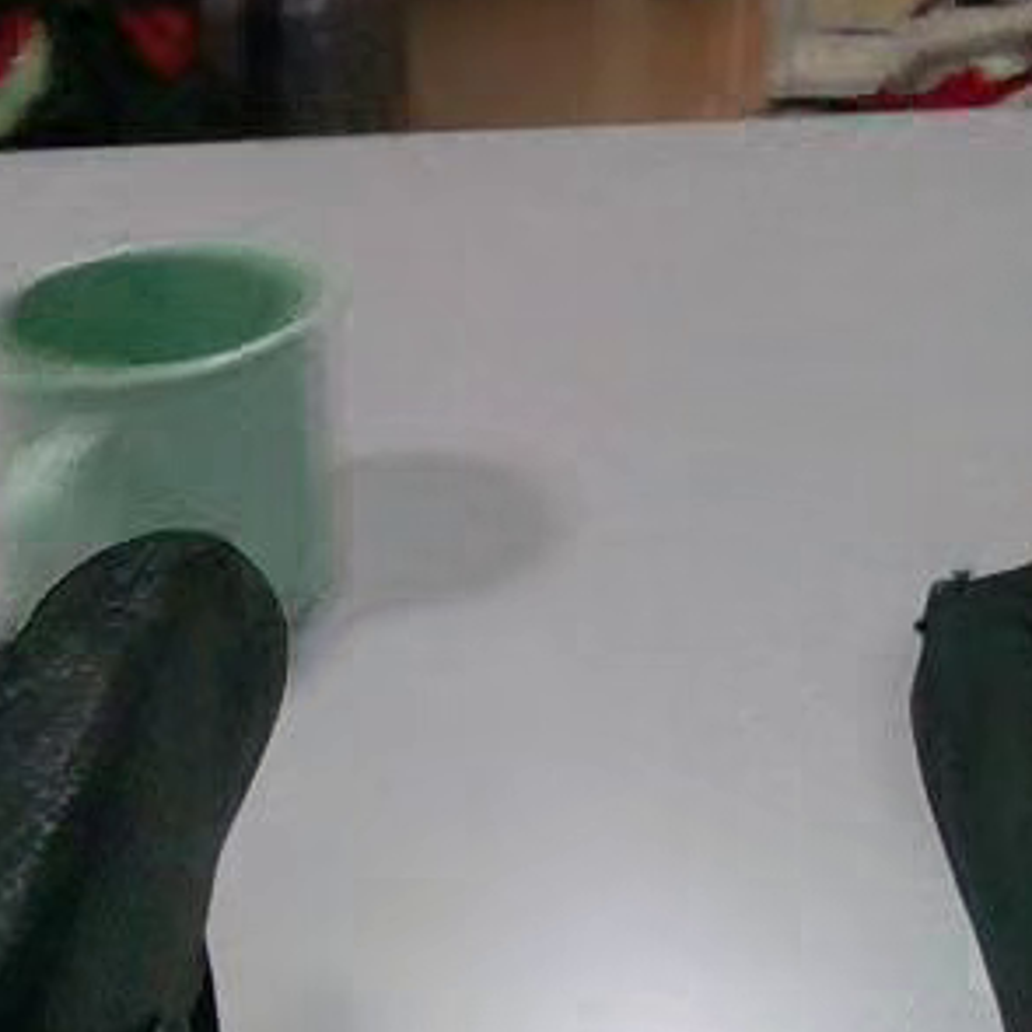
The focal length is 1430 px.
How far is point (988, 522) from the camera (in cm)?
39.9
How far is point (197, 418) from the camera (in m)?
0.33
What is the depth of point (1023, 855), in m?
0.08
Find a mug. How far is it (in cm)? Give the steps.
Pixel: (159, 397)
Endpoints: (3, 444), (318, 428)
Apparent size = √((318 - 3)² + (444 - 428)²) = 315 px
True size ≈ 7.4 cm
Depth = focal length × true size / apparent size = 1430 × 7.4 / 315 = 33.6 cm
